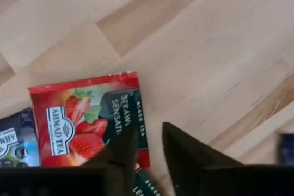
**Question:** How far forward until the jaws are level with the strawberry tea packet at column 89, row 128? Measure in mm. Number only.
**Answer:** 12

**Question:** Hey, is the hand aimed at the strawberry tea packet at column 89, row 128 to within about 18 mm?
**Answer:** no

